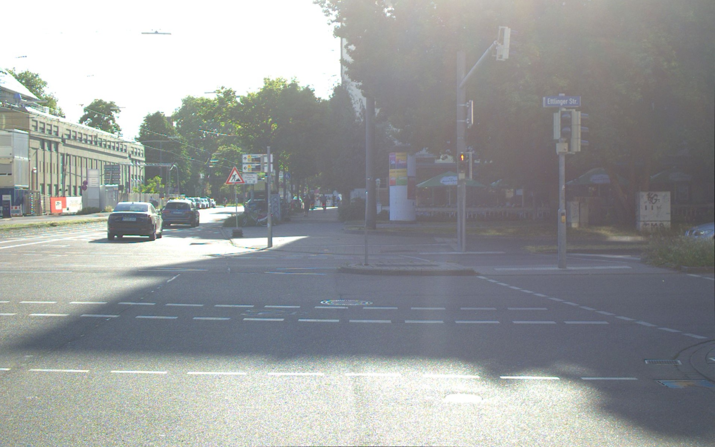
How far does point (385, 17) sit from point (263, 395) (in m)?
38.3

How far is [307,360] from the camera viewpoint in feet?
41.3

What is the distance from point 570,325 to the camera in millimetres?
16228

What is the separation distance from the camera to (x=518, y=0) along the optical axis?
46.7 metres

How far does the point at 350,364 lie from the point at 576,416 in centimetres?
316

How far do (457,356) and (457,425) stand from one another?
3859 millimetres

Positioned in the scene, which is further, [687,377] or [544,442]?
[687,377]

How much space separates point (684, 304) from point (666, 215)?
93.7 feet

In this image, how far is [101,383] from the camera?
35.4ft

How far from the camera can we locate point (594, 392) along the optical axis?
1085 centimetres

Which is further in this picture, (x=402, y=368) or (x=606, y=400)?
(x=402, y=368)

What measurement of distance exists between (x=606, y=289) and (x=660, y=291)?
0.89 meters

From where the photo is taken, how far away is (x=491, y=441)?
8.53 meters

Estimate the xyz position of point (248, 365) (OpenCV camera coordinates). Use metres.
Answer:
(-1.01, 1.37, 12.05)

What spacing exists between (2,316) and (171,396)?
22.3 feet

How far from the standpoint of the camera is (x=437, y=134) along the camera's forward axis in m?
45.6

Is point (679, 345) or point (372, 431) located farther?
point (679, 345)

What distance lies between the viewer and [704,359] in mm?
13029

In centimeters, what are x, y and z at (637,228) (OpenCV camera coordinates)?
(1048, 34, 4739)

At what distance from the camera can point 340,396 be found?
1022 cm

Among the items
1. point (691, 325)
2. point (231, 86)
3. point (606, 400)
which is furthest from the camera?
point (231, 86)

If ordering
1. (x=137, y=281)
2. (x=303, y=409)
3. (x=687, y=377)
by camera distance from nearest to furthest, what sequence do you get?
1. (x=303, y=409)
2. (x=687, y=377)
3. (x=137, y=281)

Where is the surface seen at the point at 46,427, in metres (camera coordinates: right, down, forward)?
(-2.11, 1.41, 8.71)
